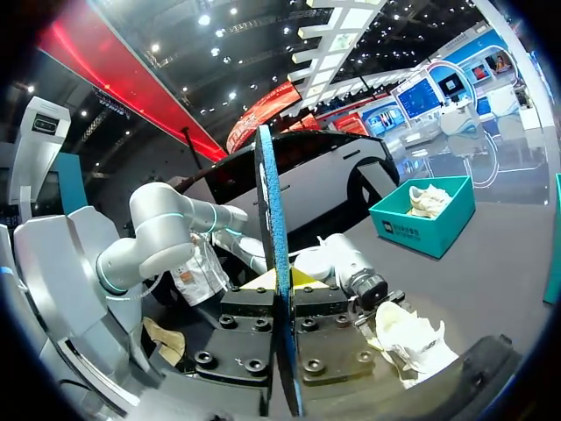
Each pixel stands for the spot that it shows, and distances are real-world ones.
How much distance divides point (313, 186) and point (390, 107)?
21.428 feet

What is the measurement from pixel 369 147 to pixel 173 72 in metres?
5.366

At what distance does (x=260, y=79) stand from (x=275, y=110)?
1.352 metres

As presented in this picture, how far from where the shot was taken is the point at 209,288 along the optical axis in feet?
3.733

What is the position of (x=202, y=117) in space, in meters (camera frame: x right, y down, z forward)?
(-3.169, -3.237, 6.164)

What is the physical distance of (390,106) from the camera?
20.265ft

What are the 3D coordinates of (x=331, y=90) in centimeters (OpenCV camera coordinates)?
(202.5, -472.9, 672.9)

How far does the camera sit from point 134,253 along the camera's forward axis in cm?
27.6

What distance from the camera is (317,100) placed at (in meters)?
6.763

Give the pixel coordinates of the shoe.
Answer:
(412, 337)

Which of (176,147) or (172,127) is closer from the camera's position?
(172,127)

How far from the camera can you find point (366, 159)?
2787 mm

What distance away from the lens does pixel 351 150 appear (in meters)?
2.762

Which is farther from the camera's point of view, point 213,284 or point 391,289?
point 213,284

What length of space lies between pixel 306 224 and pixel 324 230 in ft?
1.009

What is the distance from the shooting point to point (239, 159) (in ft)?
8.878

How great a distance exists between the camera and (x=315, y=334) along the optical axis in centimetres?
6.1

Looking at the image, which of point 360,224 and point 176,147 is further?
point 176,147
